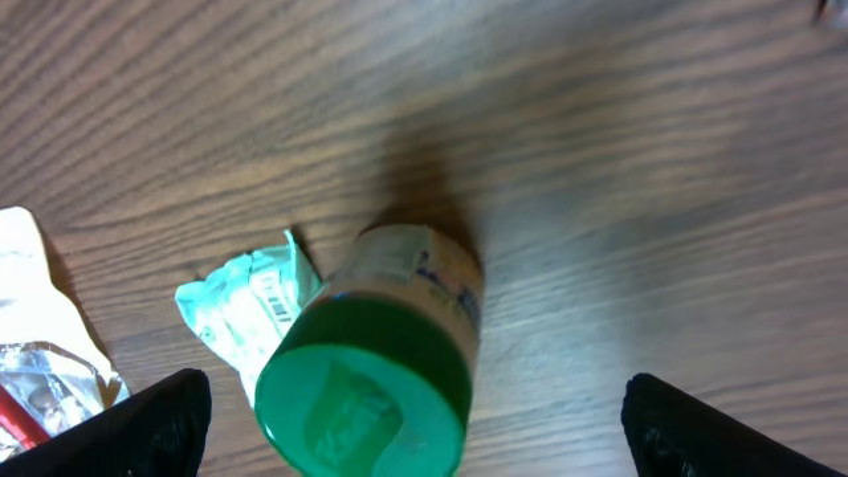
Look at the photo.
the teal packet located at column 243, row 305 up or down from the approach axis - Down.
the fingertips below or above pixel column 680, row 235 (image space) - Below.
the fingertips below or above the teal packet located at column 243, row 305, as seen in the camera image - Below.
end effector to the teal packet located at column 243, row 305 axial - 0.097 m.
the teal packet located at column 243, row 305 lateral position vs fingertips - Left: 0.084 m.
